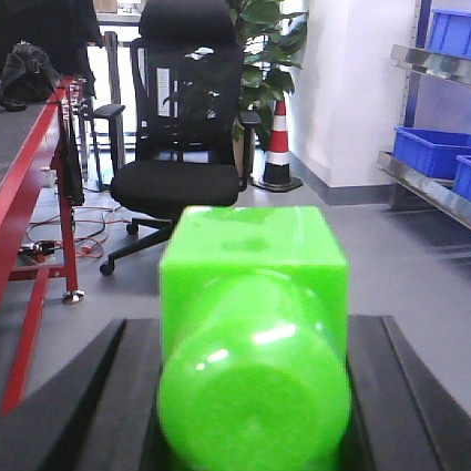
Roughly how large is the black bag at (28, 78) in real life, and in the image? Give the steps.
Real size ≈ 15.9 cm
Endpoints: (2, 71), (55, 87)
Size in the image = √((55 - 2)² + (87 - 71)²) = 55 px
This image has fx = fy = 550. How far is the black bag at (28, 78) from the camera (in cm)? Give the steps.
Distance from the camera = focal length × real size / size in the image = 550 × 15.9 / 55 = 159.0 cm
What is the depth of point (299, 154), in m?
3.223
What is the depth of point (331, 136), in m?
2.809
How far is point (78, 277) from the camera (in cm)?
218.1
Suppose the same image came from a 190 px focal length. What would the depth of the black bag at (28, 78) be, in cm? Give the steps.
Distance from the camera = focal length × real size / size in the image = 190 × 15.9 / 55 = 54.9 cm
